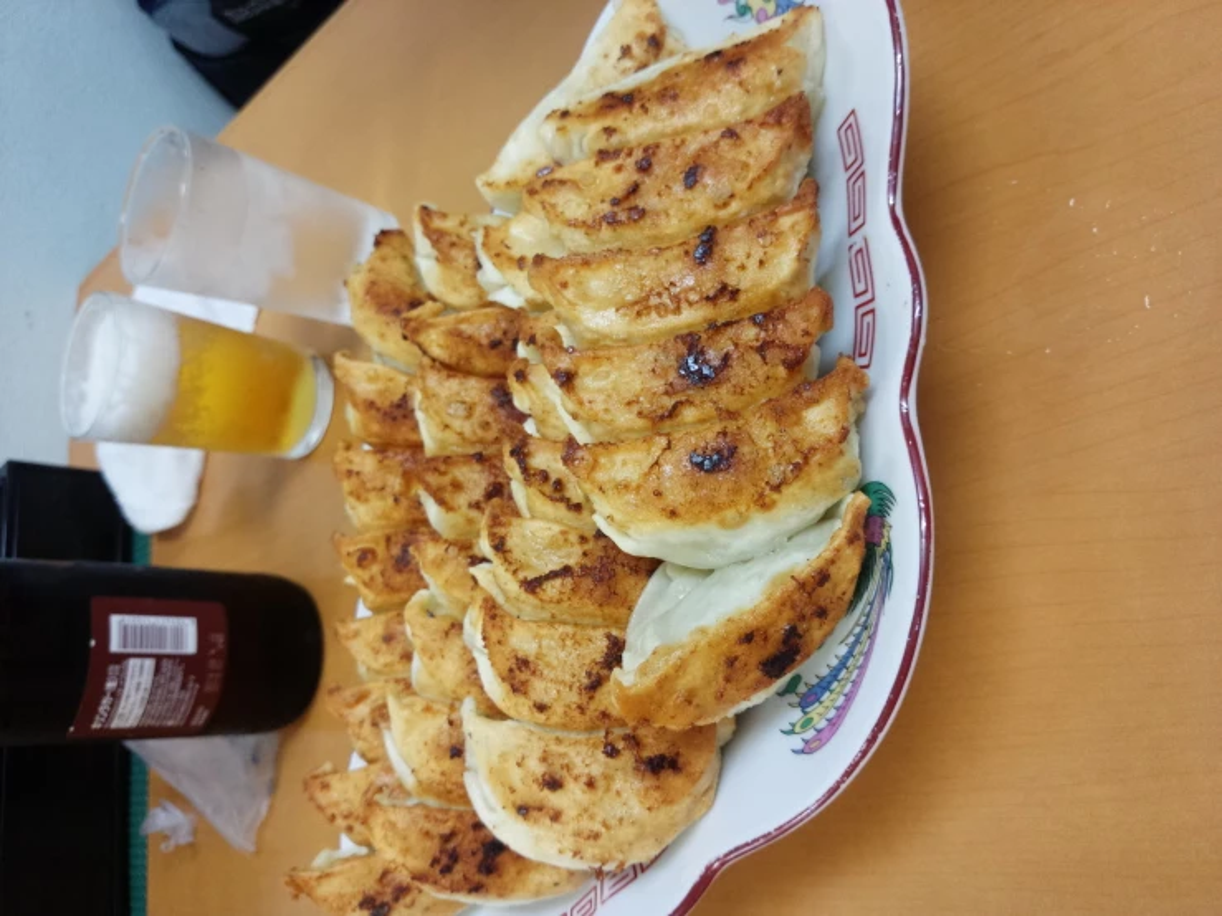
How long does the pan-fried gyoza dumpling at pixel <730, 477> measure from end to end, in inches?
=> 3.1in.
How wide should I open the fingers to get around the bottle label, in inches?
=> Somewhere near 2.7in.
Is the crumpled plastic bag at pixel <219, 777> more than 2in wide, edge to edge? Write 1 for yes and 0 for no.
=> 1
What's the physical length of the amber beer, in inches?
=> Around 4.7in, longest side.
width check, the pan-fried gyoza dumpling at pixel <730, 477> vs 3in: is it wider
Write 1 for yes and 0 for no.
=> 0
Does the amber beer surpass 1in in width? Write 1 for yes and 0 for no.
=> 1
